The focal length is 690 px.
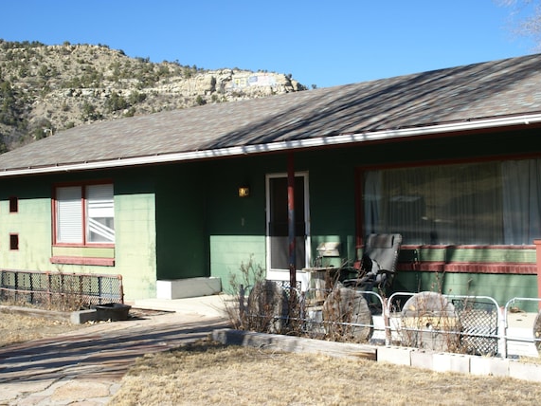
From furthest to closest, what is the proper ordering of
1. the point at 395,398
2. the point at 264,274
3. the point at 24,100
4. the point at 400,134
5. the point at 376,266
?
1. the point at 24,100
2. the point at 264,274
3. the point at 376,266
4. the point at 400,134
5. the point at 395,398

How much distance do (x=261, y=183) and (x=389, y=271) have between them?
3352mm

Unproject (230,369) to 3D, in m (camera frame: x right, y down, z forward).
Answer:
(-0.38, 1.58, 6.54)

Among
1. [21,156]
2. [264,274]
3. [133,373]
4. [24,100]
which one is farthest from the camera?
[24,100]

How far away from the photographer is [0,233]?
15.5 m

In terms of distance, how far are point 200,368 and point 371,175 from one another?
5.37 m

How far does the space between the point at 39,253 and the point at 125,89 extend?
48.2 m

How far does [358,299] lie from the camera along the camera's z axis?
7.21m

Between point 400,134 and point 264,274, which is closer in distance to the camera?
point 400,134

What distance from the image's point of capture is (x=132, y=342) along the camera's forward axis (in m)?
8.18

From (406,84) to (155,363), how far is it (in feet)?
23.0

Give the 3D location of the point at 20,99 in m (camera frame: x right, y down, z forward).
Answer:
(-21.40, -8.88, 58.53)

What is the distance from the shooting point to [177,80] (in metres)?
62.7

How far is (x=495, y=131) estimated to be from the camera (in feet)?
28.0

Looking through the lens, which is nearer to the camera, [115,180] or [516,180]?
[516,180]

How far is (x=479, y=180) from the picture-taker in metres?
9.99

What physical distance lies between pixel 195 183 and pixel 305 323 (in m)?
6.09

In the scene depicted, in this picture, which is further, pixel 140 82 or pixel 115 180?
pixel 140 82

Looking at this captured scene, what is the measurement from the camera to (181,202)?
12734 mm

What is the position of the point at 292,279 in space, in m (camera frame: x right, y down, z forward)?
(0.30, 1.06, 9.53)

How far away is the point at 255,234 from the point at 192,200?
4.72 ft

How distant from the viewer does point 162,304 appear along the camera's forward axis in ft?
37.4

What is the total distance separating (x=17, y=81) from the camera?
61.9 m
